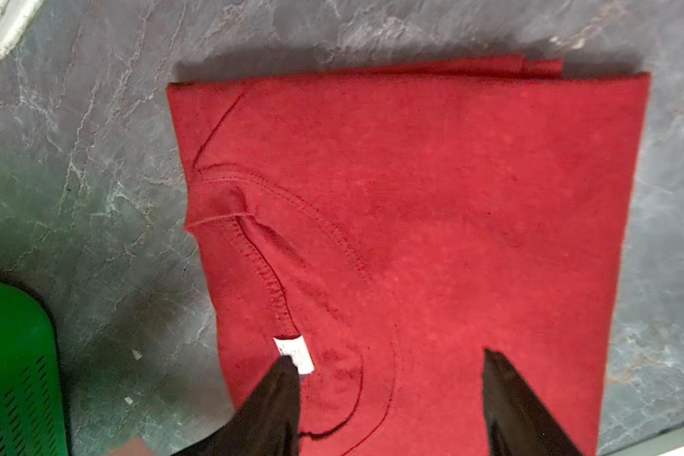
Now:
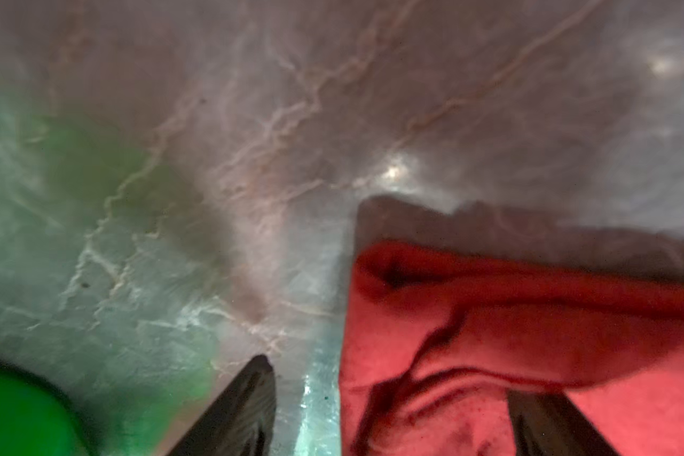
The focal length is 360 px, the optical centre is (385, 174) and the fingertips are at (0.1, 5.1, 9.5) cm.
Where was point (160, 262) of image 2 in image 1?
[96, 163]
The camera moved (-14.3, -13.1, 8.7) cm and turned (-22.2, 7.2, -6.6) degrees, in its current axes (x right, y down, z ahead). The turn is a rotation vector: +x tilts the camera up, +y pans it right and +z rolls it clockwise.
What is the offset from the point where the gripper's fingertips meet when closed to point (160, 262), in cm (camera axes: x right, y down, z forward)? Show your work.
In image 1: (96, 163)
Lens distortion: small
Corrected for the turn = (96, 163) rotated by (22.2, -7.2, 6.6) degrees = (-19, -45)
Shift in y = -45 - 262 = -307 px
Pixels from centre = -45 - 174 = -219 px
Depth = (focal length * move down - pixels from centre * move ahead) / shift = (360 * (-13.1) - (-219) * 8.7) / (-307) = (-4716 - (-1905.3)) / (-307) = -2810.7 / (-307) = 9.2 cm
Right of the camera = (x - centre x) * depth / focal length = (160 - 385) * 9.2 / 360 = -5.8 cm
Down from the camera = (y - centre y) * depth / focal length = (262 - 174) * 9.2 / 360 = 2.2 cm
Offset = (right, down, depth) - fingertips = (-5.8, 2.2, 9.2) - (0.1, 5.1, 9.5) = (-5.9, -2.9, -0.3) cm
Would closing now pinch that exact spot? no
